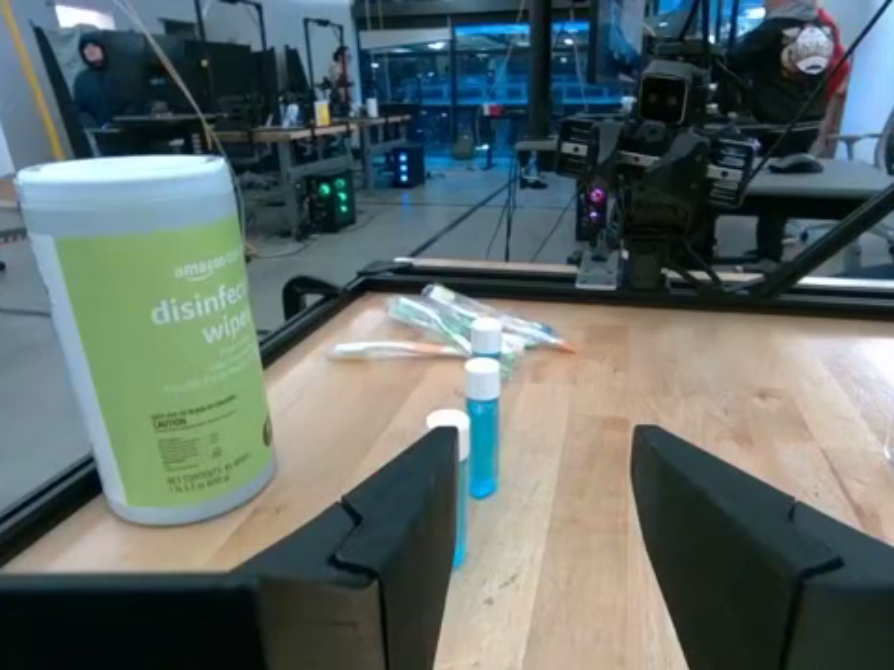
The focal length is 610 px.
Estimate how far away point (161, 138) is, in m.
3.736
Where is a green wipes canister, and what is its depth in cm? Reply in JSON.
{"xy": [133, 216], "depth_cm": 31.0}
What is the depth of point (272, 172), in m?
4.861
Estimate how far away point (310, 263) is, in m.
3.901
